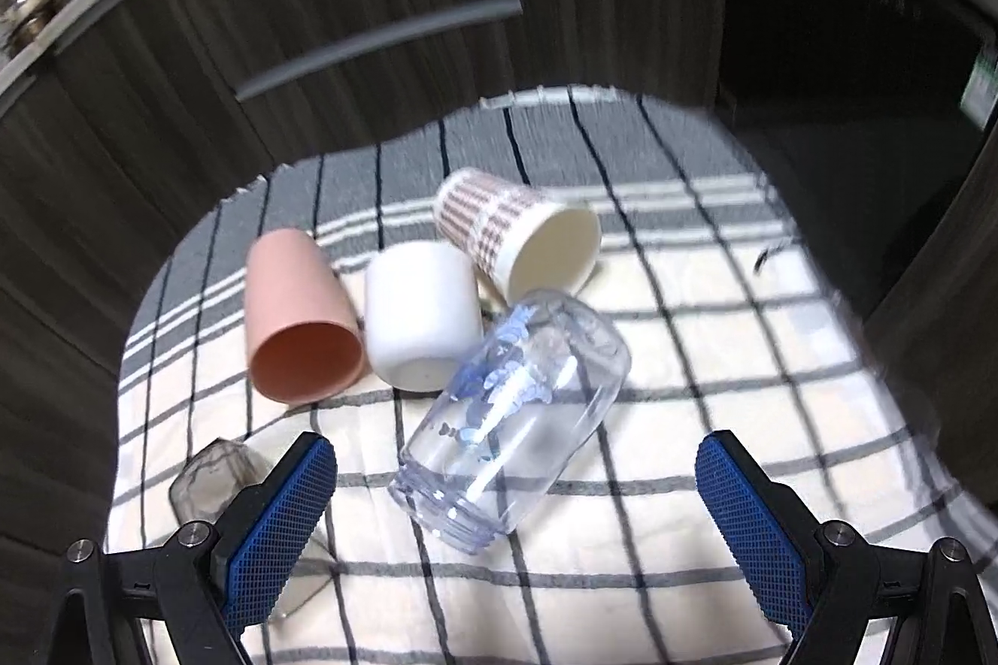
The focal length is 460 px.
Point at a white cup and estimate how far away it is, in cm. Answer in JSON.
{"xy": [423, 297], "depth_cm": 23.7}
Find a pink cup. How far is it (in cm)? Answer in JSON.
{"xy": [305, 352], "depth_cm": 27.5}
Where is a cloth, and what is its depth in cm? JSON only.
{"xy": [606, 636], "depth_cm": 18.2}
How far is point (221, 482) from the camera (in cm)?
20.1
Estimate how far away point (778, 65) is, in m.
0.635
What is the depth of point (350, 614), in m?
0.203
